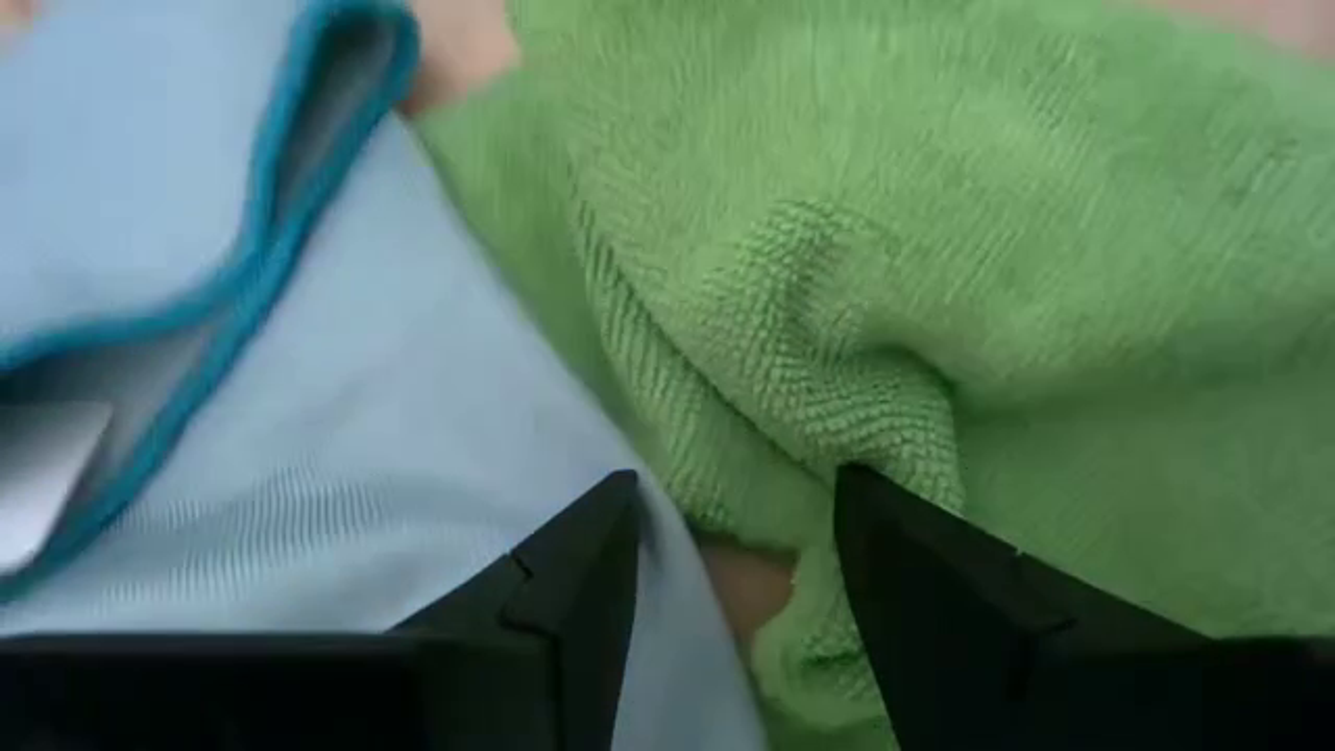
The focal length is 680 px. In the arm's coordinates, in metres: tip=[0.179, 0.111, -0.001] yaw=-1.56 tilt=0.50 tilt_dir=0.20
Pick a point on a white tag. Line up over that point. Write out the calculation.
White tag: at (53, 434)
Where the gripper would land: (735, 493)
Offset right in the image ≈ -0.128 m
Offset up in the image ≈ 0.009 m
Image right, in the arm's axes = (cos(yaw), sin(yaw)) = (cos(-1.56), sin(-1.56)) = (0.011, -1.000)
Image up, in the arm's axes = (-sin(yaw), cos(yaw)) = (1.000, 0.011)
Move = offset right · image right + offset up · image up = -0.128 · (0.011, -1.000) + 0.009 · (1.000, 0.011) = (0.008, 0.128) m
Goal = tip + move = (0.179, 0.111) + (0.008, 0.128) = (0.187, 0.239) m
Distance to move = √(0.008² + 0.128²) = 0.128 m
Lined up before moving (within 0.02 m)? 0.128 ≥ 0.02, so no
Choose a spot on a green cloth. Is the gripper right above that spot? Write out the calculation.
Green cloth: at (910, 236)
Where the gripper would land: (735, 493)
Offset right in the image ≈ 0.026 m
Offset up in the image ≈ 0.039 m
Image right, in the arm's axes = (cos(yaw), sin(yaw)) = (cos(-1.56), sin(-1.56)) = (0.011, -1.000)
Image up, in the arm's axes = (-sin(yaw), cos(yaw)) = (1.000, 0.011)
Move = offset right · image right + offset up · image up = 0.026 · (0.011, -1.000) + 0.039 · (1.000, 0.011) = (0.039, -0.026) m
Goal = tip + move = (0.179, 0.111) + (0.039, -0.026) = (0.218, 0.085) m
Distance to move = √(0.039² + (-0.026)²) = 0.047 m
Lined up (within 0.02 m)? 0.047 ≥ 0.02, so no
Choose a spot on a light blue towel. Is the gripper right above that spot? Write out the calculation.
Light blue towel: at (386, 430)
Where the gripper would land: (735, 493)
Offset right in the image ≈ -0.063 m
Offset up in the image ≈ 0.010 m
Image right, in the arm's axes = (cos(yaw), sin(yaw)) = (cos(-1.56), sin(-1.56)) = (0.011, -1.000)
Image up, in the arm's axes = (-sin(yaw), cos(yaw)) = (1.000, 0.011)
Move = offset right · image right + offset up · image up = -0.063 · (0.011, -1.000) + 0.010 · (1.000, 0.011) = (0.009, 0.063) m
Goal = tip + move = (0.179, 0.111) + (0.009, 0.063) = (0.188, 0.174) m
Distance to move = √(0.009² + 0.063²) = 0.064 m
Lined up (within 0.02 m)? 0.064 ≥ 0.02, so no
